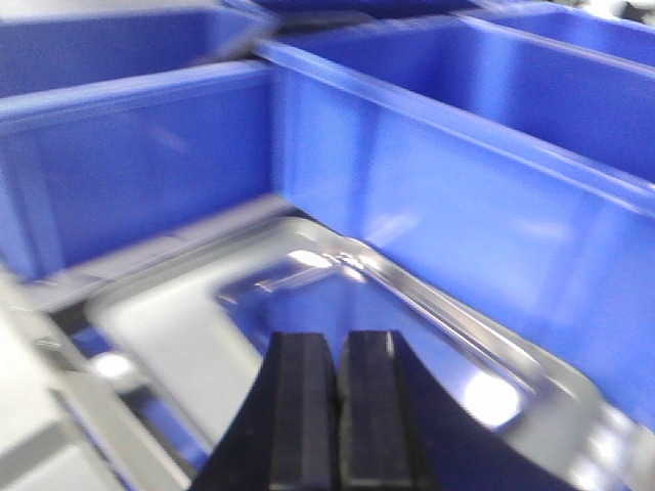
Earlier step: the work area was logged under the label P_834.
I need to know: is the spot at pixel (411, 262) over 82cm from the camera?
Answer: no
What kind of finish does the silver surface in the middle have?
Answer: Smooth and shiny, with bright reflections
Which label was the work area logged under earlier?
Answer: P_834
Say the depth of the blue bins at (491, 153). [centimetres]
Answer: roughly 39cm
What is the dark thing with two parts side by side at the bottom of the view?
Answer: It looks like the fingers of the gripper.
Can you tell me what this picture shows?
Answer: A blurry close-up from a gripper camera shows dark gripper fingers over a shiny metallic surface, with blue plastic bins around it.
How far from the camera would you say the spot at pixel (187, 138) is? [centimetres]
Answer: roughly 52cm
